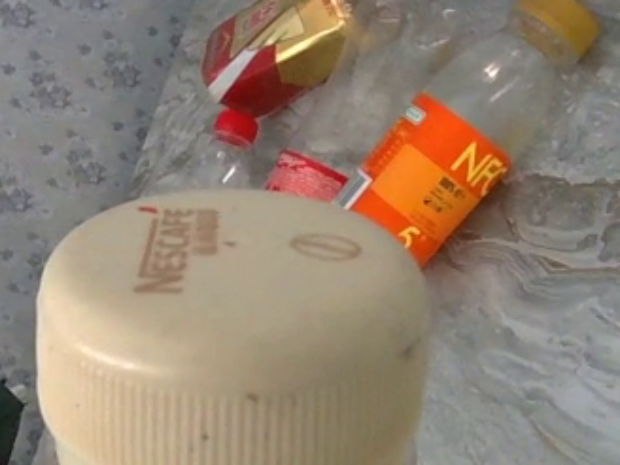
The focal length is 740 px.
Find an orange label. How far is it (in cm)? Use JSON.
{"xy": [433, 167], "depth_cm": 34.9}
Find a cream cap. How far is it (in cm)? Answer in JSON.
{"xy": [233, 337], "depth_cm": 5.5}
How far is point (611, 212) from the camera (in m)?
0.32
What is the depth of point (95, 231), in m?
0.07
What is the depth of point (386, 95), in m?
0.47
